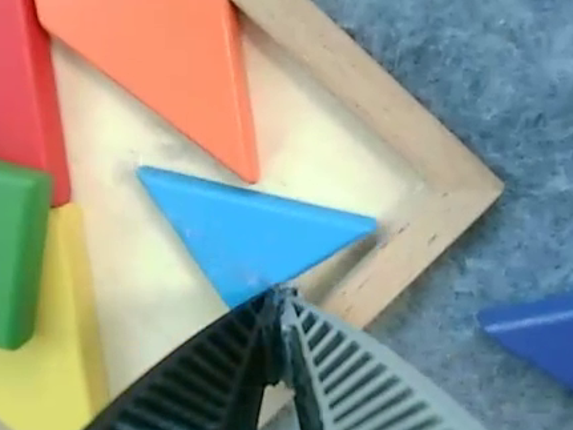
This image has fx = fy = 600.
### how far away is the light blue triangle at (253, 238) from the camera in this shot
I'd say 117 millimeters.

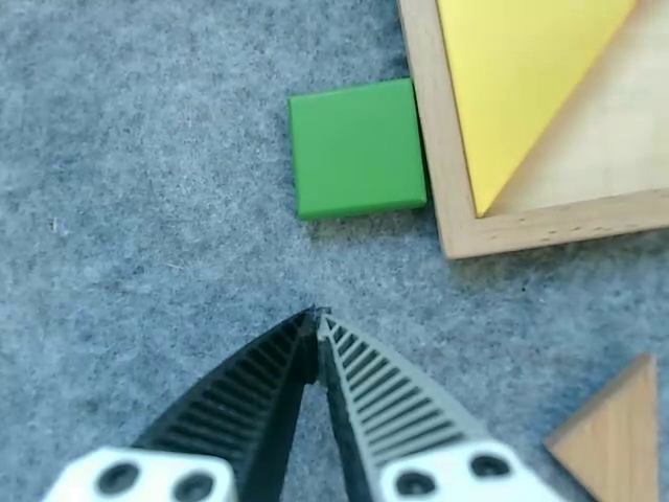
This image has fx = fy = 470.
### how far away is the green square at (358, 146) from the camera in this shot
I'd say 123 millimeters.

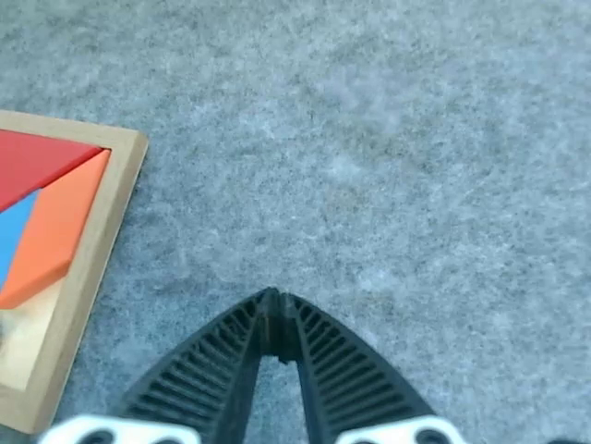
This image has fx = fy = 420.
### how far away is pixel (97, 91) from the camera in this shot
I'd say 192 millimeters.

